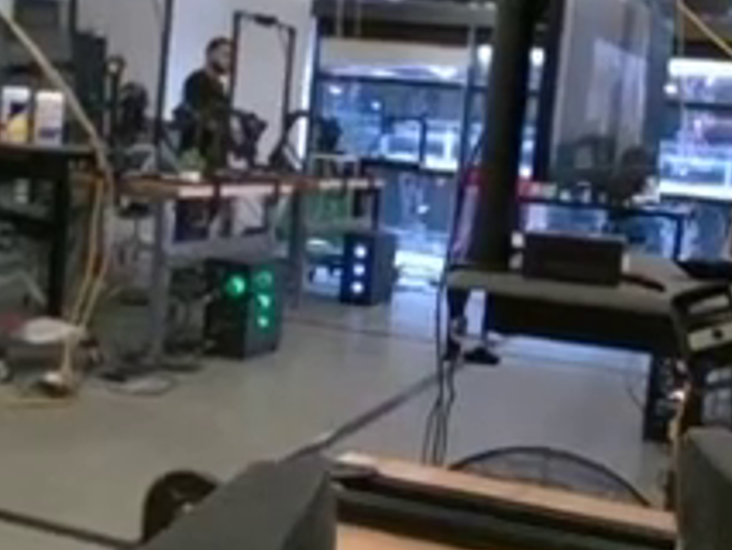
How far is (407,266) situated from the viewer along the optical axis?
5.788 meters

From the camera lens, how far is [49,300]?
16.209 ft

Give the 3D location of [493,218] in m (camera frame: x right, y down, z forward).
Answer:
(0.145, -0.065, 1.271)

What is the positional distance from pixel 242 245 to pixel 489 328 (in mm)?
4248

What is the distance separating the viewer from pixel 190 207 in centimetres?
539.3

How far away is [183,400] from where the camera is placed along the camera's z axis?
14.433ft

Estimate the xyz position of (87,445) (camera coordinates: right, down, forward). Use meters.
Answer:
(-0.928, 0.567, 3.740)

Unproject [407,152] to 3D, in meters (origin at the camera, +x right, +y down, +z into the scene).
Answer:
(0.203, -0.597, 5.449)

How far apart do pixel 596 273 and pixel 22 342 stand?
3.756 meters

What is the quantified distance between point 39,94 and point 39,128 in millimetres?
139

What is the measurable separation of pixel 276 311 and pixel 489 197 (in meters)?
4.255

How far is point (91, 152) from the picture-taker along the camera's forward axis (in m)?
4.607

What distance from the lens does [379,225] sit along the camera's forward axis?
5690mm

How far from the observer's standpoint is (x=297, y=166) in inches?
211.42

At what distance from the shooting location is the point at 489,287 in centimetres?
123.8

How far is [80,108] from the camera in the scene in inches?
180.34
